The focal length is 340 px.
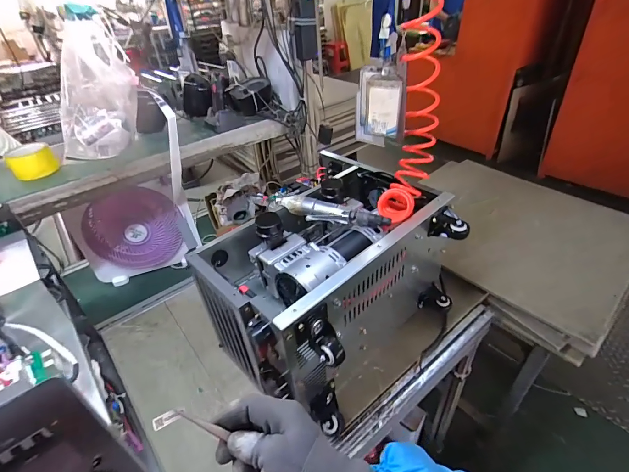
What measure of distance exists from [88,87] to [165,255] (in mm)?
564

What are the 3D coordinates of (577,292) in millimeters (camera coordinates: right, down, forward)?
(902, 193, 1171)

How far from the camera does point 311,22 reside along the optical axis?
0.88 m

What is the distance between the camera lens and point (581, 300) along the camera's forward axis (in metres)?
1.16

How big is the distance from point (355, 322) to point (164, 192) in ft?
2.20

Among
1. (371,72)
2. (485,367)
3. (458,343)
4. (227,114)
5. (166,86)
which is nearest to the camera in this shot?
(371,72)

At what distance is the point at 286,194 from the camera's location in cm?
90.7

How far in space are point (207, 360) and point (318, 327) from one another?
0.43m

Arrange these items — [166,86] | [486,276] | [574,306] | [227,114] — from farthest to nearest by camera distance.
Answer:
1. [166,86]
2. [486,276]
3. [574,306]
4. [227,114]

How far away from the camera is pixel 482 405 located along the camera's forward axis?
1812 millimetres

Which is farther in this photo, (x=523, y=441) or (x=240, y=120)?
(x=523, y=441)

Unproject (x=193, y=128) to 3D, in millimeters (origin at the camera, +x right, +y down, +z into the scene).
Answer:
(-372, -330, 1052)

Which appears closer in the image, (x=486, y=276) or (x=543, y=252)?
(x=543, y=252)

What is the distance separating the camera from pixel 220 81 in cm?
92.5

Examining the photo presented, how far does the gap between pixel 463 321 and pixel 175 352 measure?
75.5cm

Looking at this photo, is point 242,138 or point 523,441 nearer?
point 242,138

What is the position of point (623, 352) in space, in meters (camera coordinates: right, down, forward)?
(1.605, 0.605, 1.774)

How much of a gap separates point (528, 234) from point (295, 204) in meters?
0.97

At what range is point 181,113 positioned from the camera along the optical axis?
1.06 m

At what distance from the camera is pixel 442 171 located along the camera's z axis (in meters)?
1.66

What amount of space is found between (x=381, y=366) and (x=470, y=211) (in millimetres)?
859

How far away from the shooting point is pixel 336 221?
0.76 metres

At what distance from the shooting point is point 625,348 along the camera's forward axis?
1.82 meters
